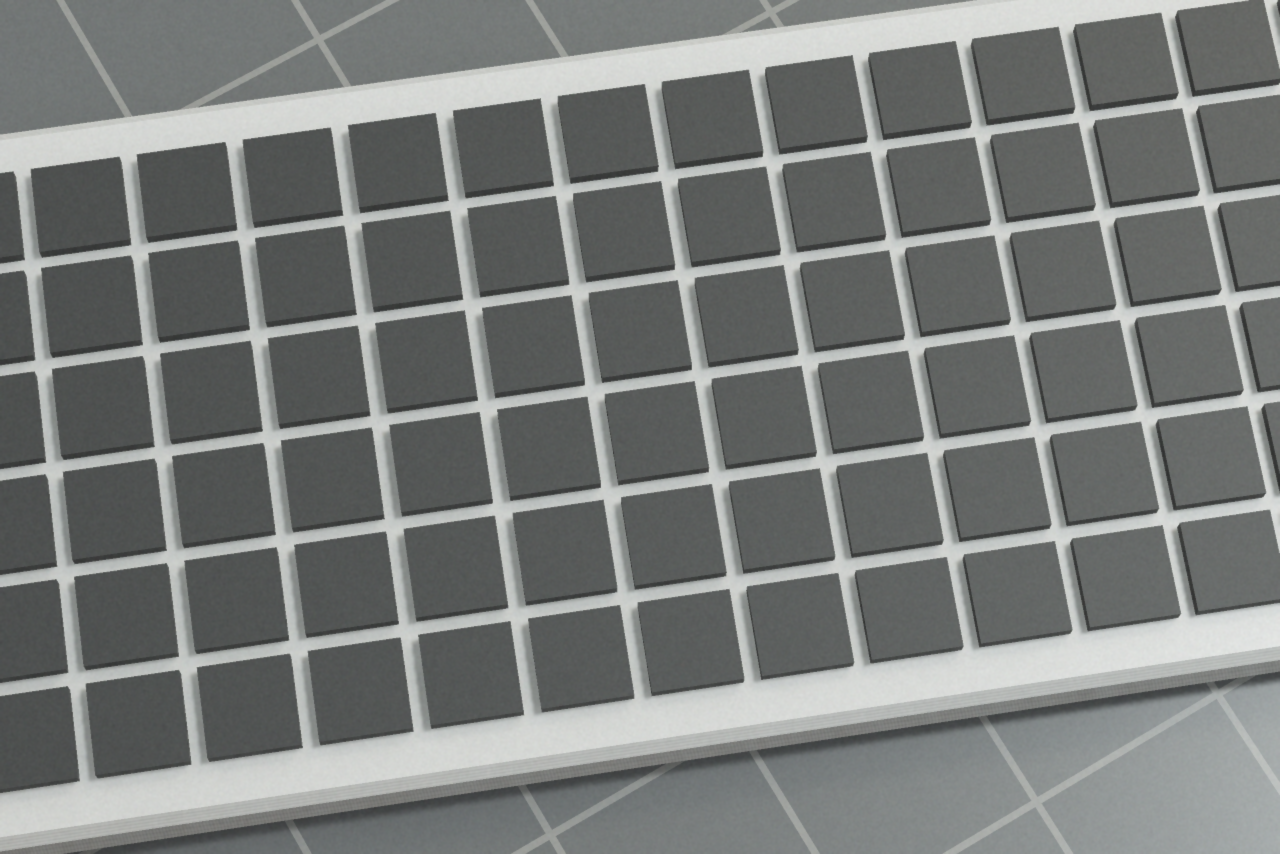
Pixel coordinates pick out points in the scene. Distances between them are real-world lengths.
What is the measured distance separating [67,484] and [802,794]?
0.138 meters

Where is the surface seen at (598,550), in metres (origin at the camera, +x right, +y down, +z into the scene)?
(-0.007, 0.021, 0.572)

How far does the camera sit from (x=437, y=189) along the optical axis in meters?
0.592

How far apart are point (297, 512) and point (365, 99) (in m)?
0.079

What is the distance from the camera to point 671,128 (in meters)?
0.596

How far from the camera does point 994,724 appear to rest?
0.581 m

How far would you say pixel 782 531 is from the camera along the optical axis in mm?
573

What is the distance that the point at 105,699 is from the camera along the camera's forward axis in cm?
56.3

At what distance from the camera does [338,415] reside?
1.899 ft

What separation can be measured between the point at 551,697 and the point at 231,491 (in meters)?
0.066

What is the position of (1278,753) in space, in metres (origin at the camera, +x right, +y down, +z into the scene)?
(0.112, 0.057, 0.580)

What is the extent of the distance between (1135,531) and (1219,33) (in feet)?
0.314

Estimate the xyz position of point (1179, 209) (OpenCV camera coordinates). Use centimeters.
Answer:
(9.6, -3.9, 59.2)

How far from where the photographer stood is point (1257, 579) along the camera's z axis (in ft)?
1.876

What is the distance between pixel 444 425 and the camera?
22.78 inches

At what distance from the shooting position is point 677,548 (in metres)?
0.572

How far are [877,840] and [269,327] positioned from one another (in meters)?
0.140

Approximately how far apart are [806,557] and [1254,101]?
11.8 centimetres
